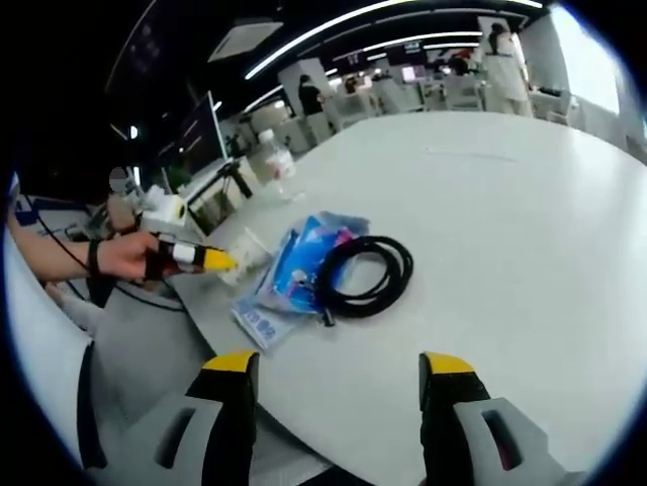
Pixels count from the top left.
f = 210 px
Tell me how far into the scene pixel x=437, y=154 sits, measured from the camera. Use mm.
Answer: 421 mm or so.
500 mm: is pixel x=273, y=302 farther than that from the camera? Answer yes or no.
Answer: no
depth of pixel x=509, y=247
Use mm.
Answer: Pixel x=509, y=247 sits about 192 mm away.
